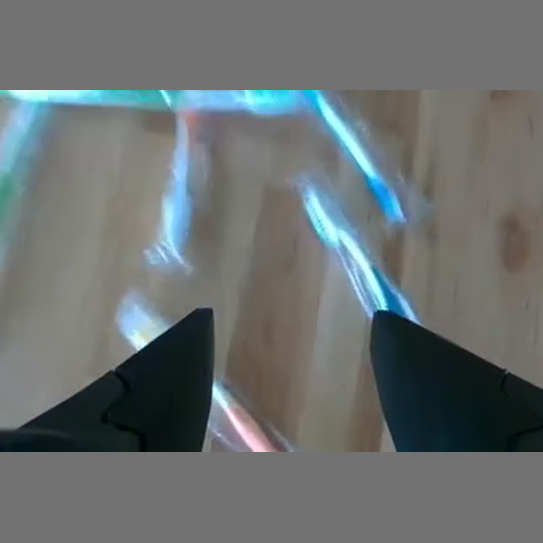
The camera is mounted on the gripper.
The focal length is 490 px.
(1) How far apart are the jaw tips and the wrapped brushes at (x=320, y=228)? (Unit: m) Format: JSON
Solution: {"answer_m": 0.183}
